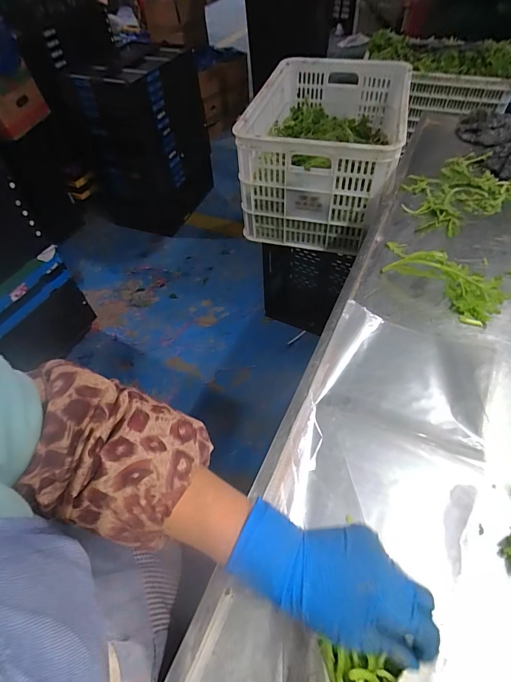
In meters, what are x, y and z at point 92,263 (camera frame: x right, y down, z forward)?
(-0.874, -0.418, 1.972)

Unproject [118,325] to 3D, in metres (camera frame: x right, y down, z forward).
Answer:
(-0.651, -0.072, 1.743)

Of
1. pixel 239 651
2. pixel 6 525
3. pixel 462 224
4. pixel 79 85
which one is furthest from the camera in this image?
pixel 79 85

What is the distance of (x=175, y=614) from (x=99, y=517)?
1.341 ft

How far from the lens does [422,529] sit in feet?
1.402

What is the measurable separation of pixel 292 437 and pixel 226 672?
246 mm

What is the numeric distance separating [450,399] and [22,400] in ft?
1.680

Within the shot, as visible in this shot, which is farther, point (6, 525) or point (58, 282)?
point (58, 282)

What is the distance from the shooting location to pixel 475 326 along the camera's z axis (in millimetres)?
602

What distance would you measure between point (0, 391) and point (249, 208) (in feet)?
3.073

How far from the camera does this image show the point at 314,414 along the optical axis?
1.673 ft

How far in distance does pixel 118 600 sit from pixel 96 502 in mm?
136

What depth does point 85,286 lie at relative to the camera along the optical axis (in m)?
1.899

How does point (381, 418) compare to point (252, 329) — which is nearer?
point (381, 418)

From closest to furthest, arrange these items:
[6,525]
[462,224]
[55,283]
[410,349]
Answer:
[6,525]
[410,349]
[462,224]
[55,283]

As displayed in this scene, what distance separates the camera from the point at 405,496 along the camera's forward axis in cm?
44.8

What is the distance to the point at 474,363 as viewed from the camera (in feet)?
1.789

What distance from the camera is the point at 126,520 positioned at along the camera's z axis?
26.8 cm

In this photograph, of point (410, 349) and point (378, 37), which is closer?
point (410, 349)

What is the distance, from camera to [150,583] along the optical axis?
39.2 centimetres

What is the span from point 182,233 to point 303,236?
1.242m

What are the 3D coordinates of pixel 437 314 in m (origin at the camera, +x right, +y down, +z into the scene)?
(0.308, -0.045, 0.622)

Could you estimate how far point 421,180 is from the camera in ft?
2.801
